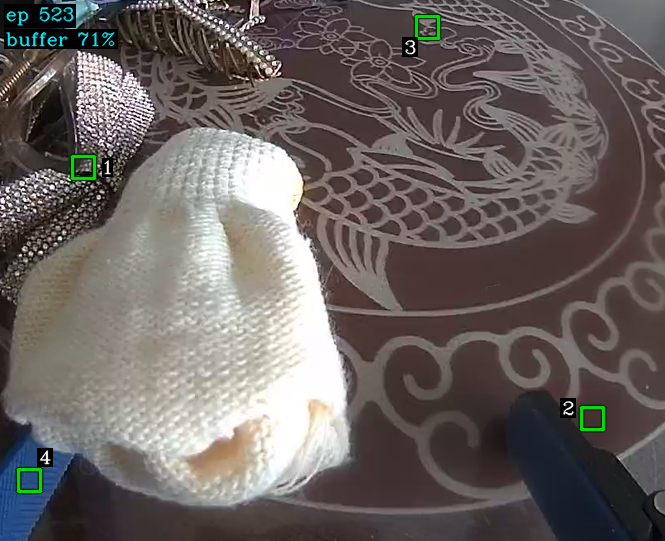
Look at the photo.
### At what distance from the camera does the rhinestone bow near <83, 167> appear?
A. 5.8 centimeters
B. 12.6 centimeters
B

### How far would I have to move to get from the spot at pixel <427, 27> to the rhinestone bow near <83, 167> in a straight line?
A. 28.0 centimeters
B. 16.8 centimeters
B

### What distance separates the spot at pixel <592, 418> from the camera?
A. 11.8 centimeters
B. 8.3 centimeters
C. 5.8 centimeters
A

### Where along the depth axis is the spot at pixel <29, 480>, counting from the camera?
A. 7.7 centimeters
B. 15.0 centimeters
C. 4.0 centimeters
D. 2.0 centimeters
A

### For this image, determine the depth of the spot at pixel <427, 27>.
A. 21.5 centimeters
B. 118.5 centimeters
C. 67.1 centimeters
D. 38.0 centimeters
A

